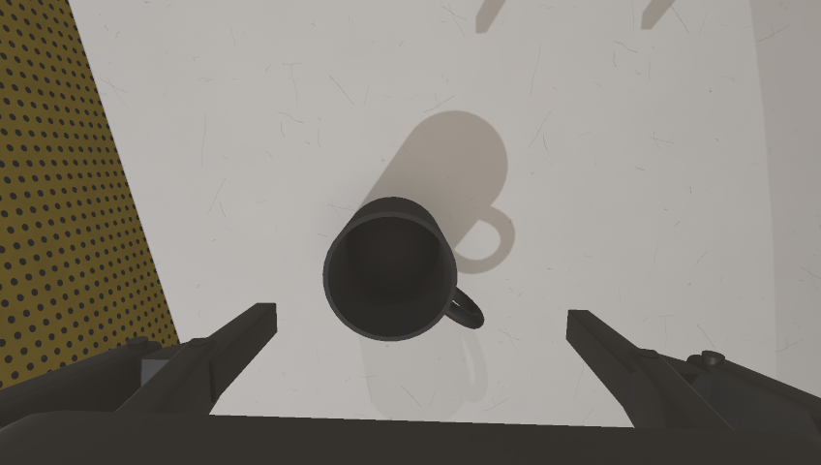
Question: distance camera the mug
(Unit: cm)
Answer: Approximately 33.9 centimeters

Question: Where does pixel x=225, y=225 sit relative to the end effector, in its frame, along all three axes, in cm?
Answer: Left: 15.5 centimeters, up: 0.6 centimeters, forward: 19.0 centimeters

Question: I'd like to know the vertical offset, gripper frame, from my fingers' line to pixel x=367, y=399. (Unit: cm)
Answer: Down: 14.6 centimeters

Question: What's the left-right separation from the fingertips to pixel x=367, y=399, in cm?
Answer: Left: 4.6 centimeters

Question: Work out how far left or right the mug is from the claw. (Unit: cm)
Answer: Left: 2.2 centimeters

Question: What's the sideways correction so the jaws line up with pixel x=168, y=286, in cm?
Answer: Left: 20.4 centimeters

